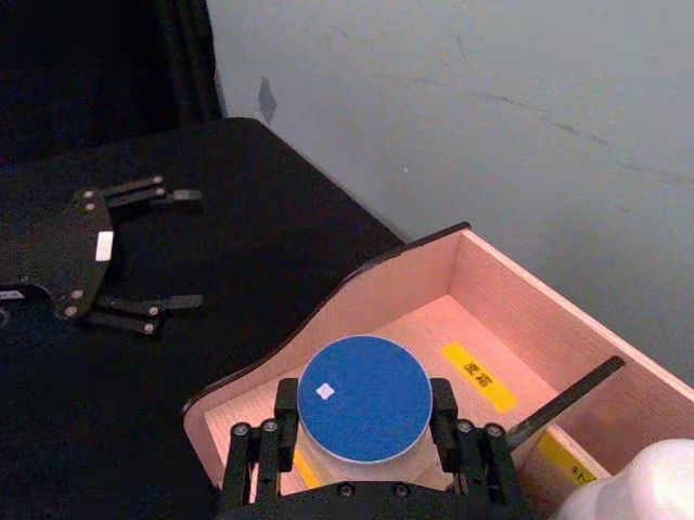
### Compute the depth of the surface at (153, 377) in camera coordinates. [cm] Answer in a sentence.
Measured from the camera, the surface at (153, 377) is 33.9 centimetres away.

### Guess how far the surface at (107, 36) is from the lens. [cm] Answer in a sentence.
The surface at (107, 36) is at a depth of 69.9 centimetres.

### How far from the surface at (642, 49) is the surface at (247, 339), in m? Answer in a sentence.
The vector from the surface at (247, 339) to the surface at (642, 49) has a length of 0.335 metres.

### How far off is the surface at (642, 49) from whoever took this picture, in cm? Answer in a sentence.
The z-distance from the camera to the surface at (642, 49) is 22.3 centimetres.

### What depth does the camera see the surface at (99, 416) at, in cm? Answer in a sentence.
In camera coordinates, the surface at (99, 416) has a depth of 31.3 centimetres.

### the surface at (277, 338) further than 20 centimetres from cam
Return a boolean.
true

